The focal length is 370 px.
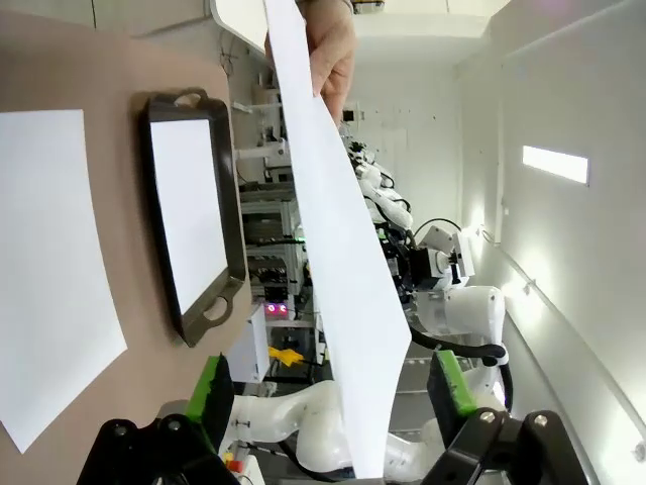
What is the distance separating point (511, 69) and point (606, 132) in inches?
61.06

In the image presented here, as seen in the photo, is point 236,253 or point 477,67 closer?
point 236,253

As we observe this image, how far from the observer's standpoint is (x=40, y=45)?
24.3cm

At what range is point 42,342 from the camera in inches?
10.71

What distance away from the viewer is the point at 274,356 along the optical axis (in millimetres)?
2701

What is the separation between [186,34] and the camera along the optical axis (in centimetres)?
209.5

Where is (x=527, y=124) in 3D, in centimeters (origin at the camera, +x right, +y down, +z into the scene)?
(181.1, -106.8, 272.2)

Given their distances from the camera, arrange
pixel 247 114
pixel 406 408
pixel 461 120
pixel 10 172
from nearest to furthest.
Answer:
pixel 10 172, pixel 247 114, pixel 406 408, pixel 461 120

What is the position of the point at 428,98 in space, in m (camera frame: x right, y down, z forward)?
(1.509, -2.073, 4.678)

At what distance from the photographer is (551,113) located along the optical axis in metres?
2.263

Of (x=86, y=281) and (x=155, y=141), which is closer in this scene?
(x=86, y=281)

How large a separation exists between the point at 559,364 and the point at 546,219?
46.06 inches

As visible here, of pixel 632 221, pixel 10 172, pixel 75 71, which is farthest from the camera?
pixel 632 221

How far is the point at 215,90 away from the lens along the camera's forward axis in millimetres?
676

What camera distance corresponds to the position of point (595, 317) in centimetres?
188.6

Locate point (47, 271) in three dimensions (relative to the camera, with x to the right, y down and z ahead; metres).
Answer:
(-0.268, 0.024, 0.288)

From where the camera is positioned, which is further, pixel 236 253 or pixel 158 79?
pixel 236 253

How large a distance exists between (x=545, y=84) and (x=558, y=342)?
2013 millimetres

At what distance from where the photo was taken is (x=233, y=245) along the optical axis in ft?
2.455

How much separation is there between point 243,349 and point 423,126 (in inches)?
156.93

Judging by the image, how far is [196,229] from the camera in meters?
0.608

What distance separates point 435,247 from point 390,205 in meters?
1.740

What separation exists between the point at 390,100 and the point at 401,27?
1.281 meters
